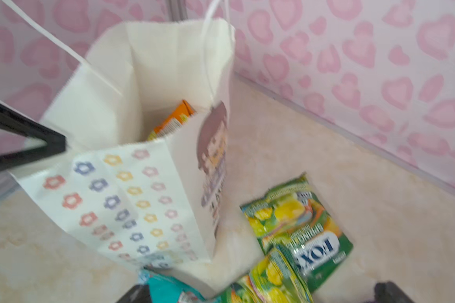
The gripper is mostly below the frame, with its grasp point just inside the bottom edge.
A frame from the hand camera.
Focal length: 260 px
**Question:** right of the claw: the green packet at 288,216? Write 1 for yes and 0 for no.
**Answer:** 1

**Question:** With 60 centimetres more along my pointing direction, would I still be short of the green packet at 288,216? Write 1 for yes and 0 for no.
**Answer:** 0

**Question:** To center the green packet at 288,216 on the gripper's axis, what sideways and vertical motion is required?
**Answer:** right by 5.0 centimetres; down by 20.9 centimetres

